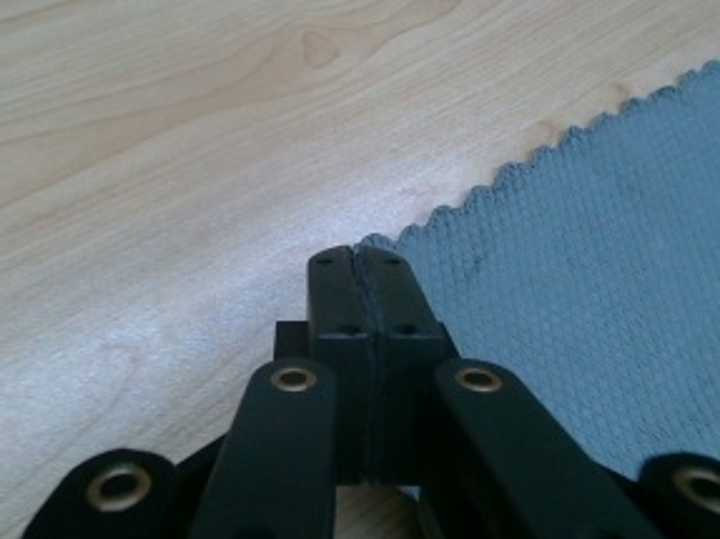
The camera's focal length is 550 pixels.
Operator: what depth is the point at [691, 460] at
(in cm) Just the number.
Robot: 7
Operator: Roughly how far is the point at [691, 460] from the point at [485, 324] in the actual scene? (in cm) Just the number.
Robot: 5
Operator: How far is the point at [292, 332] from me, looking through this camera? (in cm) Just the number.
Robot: 9
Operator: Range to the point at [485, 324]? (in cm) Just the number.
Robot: 12
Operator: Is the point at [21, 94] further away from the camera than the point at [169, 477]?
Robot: Yep.
